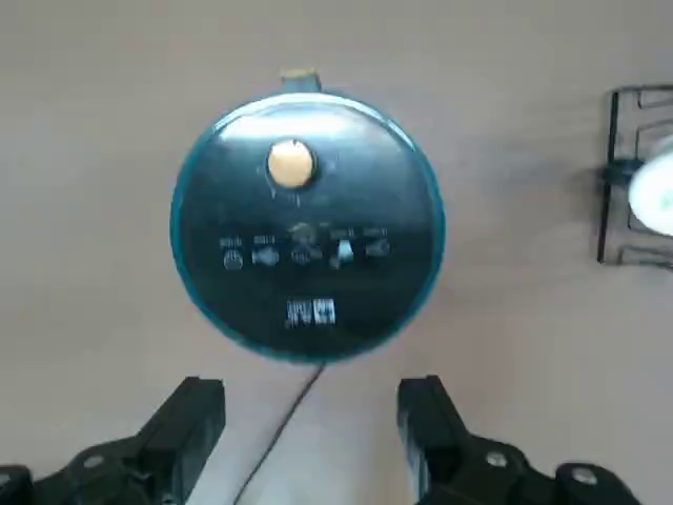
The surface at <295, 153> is 28 cm above the tabletop.
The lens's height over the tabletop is 56 cm.
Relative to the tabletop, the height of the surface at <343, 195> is 26 cm.
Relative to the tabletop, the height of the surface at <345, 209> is 26 cm.
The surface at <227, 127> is 26 cm above the tabletop.
